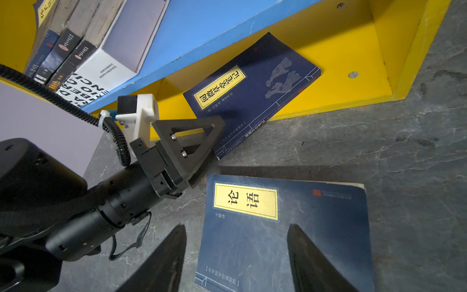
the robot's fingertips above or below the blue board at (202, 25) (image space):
Below.
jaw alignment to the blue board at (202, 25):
1 inch to the left; 4 inches up.
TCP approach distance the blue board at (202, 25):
5 inches.
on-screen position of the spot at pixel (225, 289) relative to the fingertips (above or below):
Below.
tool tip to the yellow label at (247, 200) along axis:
4 inches.
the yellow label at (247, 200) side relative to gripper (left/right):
Right.
